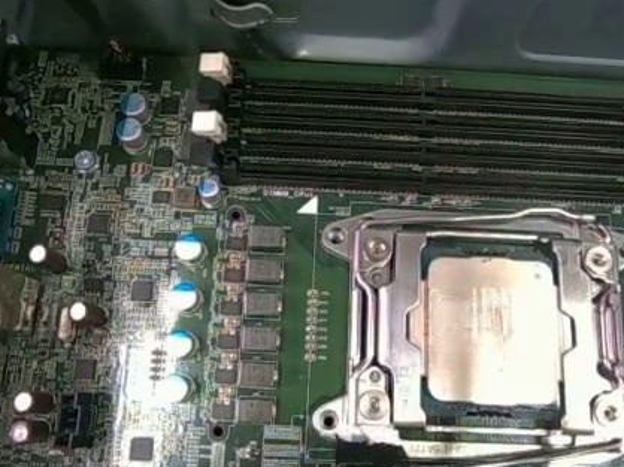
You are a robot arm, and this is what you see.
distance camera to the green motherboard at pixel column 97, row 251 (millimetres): 189
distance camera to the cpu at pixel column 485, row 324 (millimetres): 175
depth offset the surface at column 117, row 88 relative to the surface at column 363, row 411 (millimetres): 34
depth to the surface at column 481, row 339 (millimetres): 174
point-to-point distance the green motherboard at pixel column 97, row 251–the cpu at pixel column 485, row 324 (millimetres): 122
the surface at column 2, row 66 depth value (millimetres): 206
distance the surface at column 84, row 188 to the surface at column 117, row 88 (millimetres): 37
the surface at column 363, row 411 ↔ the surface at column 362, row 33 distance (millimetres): 122
